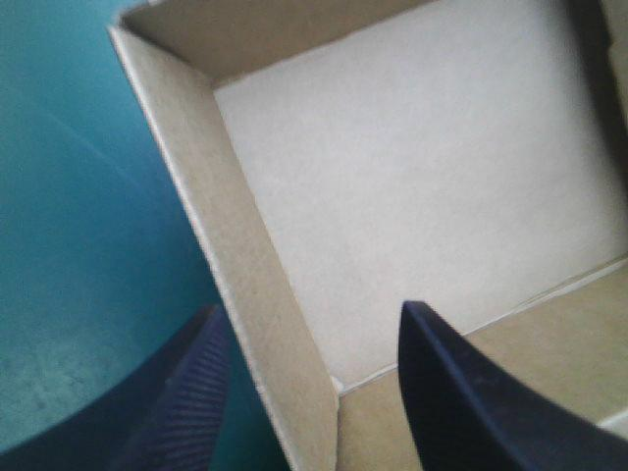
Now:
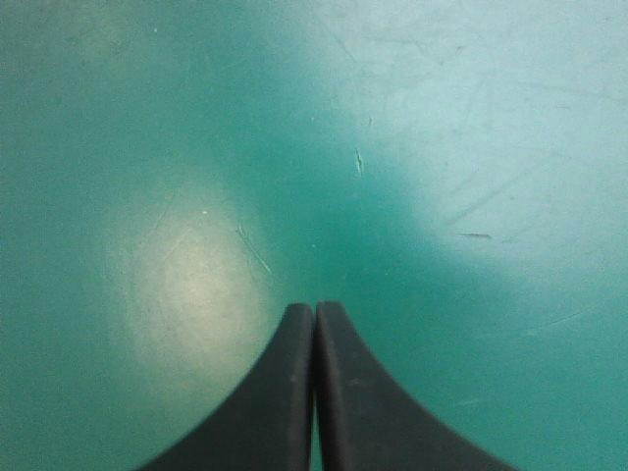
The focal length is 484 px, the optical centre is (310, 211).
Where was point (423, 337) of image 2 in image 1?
out of view
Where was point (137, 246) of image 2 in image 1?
out of view
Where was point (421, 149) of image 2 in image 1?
out of view
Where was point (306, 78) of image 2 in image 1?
out of view
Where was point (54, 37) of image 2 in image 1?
out of view
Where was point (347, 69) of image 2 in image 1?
out of view
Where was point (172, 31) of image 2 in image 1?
out of view
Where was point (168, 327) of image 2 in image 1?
out of view
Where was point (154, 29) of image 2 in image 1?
out of view
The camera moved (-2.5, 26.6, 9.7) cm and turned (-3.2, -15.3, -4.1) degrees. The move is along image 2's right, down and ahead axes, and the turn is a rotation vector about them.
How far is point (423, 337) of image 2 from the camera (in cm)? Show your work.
In image 1: out of view, so can't triangulate
Depth by eye ≈ 18.6 cm
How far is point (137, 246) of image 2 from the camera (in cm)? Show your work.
In image 1: out of view, so can't triangulate
Depth by eye ≈ 20.1 cm
